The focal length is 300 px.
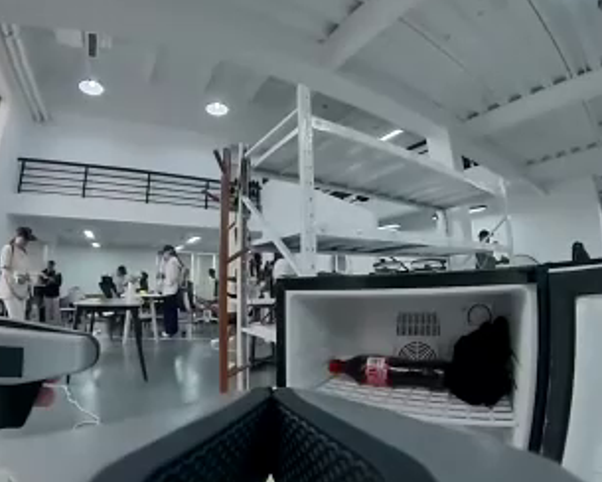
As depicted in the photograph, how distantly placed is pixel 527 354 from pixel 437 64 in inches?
98.54

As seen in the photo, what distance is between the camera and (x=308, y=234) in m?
1.014

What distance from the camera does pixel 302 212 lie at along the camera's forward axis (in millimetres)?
1033

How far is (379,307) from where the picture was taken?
2.060 ft

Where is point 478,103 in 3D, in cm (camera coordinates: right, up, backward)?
(178.5, 136.3, -261.3)

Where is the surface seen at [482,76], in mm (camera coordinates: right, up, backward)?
(1585, 1418, -2194)

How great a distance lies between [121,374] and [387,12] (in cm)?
362.1

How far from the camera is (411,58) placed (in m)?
2.062

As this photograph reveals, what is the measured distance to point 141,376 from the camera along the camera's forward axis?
2479mm

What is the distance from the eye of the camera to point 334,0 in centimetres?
155.2

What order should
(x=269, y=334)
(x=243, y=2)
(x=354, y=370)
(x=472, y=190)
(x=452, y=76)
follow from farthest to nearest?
(x=452, y=76), (x=472, y=190), (x=243, y=2), (x=269, y=334), (x=354, y=370)

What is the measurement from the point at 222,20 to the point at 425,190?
172.8cm

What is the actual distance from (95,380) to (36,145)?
18.445 ft

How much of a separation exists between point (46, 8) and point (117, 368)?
3093 millimetres

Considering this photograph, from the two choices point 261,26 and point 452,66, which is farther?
point 452,66

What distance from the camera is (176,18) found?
138.8cm

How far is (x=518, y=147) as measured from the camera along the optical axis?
3308 mm

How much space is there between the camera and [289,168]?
1618mm

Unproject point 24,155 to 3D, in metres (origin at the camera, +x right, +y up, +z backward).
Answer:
(-5.780, 1.846, -4.683)

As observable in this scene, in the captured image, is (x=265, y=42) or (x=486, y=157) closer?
(x=265, y=42)

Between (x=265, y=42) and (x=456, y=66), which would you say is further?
(x=456, y=66)

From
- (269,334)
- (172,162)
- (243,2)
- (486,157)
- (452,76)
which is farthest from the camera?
(172,162)

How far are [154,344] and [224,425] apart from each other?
14.496ft
